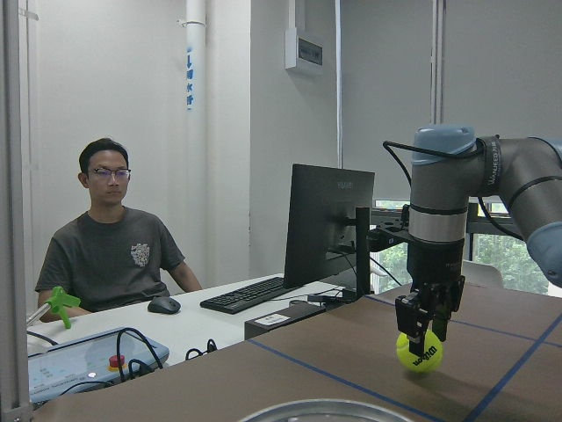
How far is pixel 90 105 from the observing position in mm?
2223

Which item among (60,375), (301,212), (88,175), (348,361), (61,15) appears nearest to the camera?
(348,361)

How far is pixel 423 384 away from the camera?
23.92 inches

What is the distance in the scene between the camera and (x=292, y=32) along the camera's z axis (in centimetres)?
252.5

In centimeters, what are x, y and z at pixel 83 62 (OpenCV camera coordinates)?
(-106.2, -80.6, 219.0)

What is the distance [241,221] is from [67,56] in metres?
1.273

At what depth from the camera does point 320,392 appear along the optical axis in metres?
0.581

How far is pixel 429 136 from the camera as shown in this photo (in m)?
0.513

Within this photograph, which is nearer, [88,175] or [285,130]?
[88,175]

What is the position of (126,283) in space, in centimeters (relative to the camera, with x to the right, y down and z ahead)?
(-61.3, 28.1, 162.0)

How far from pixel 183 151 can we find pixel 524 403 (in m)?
2.400

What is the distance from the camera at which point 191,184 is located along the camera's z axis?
2536mm

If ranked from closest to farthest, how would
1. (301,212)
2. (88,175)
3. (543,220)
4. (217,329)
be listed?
(543,220) → (301,212) → (217,329) → (88,175)

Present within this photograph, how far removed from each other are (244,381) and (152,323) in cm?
61.7

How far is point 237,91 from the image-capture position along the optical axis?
2.410 m

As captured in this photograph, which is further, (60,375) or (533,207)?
(60,375)

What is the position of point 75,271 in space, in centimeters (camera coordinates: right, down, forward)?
(-77.0, 22.0, 152.9)

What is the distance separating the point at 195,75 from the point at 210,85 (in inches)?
4.51

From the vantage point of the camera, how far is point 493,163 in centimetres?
51.2

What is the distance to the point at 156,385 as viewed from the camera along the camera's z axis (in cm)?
59.5

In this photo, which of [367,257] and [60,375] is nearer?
[60,375]

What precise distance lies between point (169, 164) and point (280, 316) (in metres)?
1.810

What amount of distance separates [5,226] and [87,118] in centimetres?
197.9
